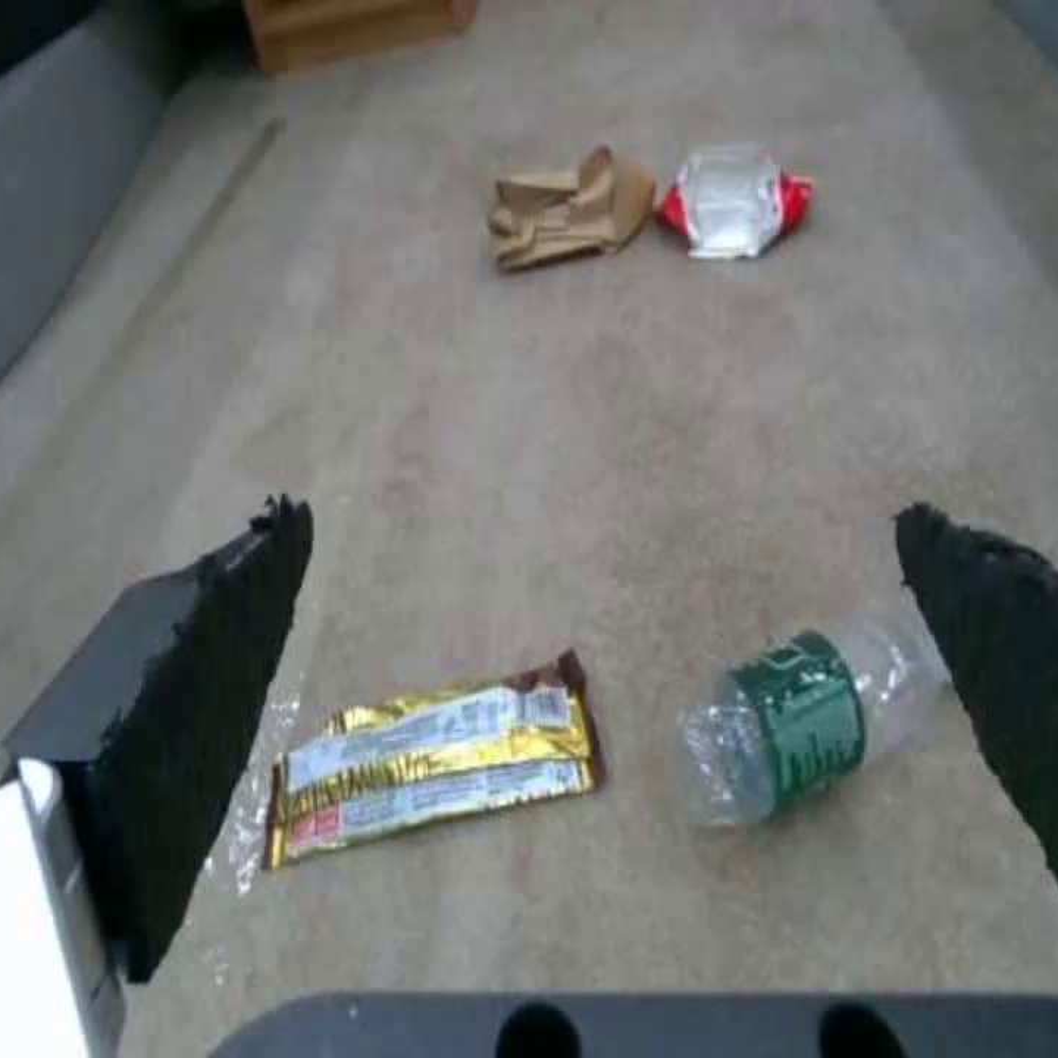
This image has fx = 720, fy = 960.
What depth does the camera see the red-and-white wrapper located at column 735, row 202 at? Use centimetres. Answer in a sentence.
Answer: The red-and-white wrapper located at column 735, row 202 is at a depth of 70.1cm.
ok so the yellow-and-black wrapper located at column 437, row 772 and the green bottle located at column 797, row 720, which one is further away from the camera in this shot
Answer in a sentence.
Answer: Checking the yellow-and-black wrapper located at column 437, row 772 against the green bottle located at column 797, row 720, the farther from the camera turns out to be the yellow-and-black wrapper.
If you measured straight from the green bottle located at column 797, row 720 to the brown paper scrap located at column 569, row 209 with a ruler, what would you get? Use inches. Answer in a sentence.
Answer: The distance separating the green bottle located at column 797, row 720 and the brown paper scrap located at column 569, row 209 is roughly 20.3in.
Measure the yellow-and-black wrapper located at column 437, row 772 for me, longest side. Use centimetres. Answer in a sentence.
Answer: The longest measurement of the yellow-and-black wrapper located at column 437, row 772 is around 20.0cm.
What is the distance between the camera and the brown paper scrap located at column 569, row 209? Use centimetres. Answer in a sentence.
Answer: The range from the camera to the brown paper scrap located at column 569, row 209 is 73.9cm.
